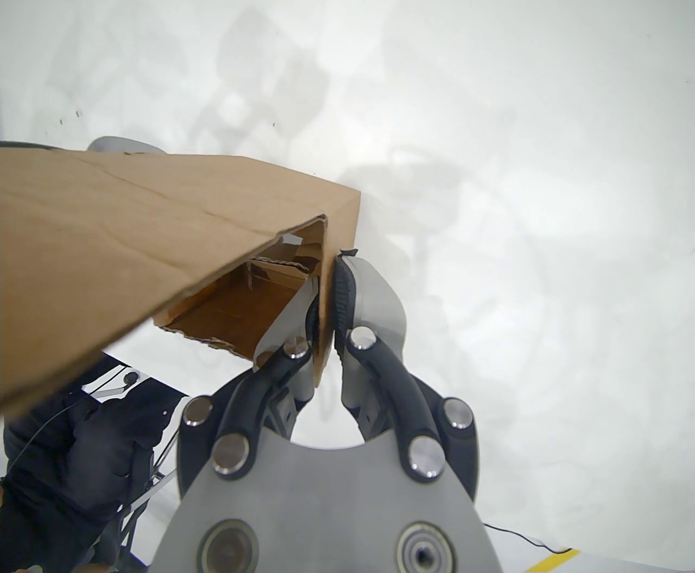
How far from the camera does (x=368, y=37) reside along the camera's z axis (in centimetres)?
12.8

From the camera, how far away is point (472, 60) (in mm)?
120

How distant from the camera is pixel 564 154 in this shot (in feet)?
0.409

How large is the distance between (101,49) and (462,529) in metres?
0.304

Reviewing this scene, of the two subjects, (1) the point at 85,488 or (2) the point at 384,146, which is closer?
(2) the point at 384,146

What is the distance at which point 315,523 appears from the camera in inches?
1.86

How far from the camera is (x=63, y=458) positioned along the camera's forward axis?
0.612 m

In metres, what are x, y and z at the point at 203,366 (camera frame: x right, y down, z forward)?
(-0.128, 0.089, 0.261)

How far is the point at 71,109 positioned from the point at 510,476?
1.574ft

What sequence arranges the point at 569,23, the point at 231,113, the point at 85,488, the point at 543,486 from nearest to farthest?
the point at 569,23
the point at 231,113
the point at 543,486
the point at 85,488

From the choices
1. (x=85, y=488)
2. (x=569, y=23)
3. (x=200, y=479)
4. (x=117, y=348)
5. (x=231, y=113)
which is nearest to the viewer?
(x=200, y=479)

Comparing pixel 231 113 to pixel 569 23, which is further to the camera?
pixel 231 113

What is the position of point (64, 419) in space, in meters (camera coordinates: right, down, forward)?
(-0.679, 0.360, 0.622)

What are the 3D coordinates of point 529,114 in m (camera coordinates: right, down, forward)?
(0.102, -0.084, 0.122)

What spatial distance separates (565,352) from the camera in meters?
0.162

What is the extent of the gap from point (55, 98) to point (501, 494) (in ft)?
1.703

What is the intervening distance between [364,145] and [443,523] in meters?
0.161

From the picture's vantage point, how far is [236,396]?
0.071 meters

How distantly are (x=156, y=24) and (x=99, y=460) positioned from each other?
832 millimetres

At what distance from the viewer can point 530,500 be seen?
0.718 ft

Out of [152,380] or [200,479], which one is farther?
[152,380]

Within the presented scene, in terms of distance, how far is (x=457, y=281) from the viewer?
6.47 inches

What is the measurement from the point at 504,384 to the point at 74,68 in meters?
0.398
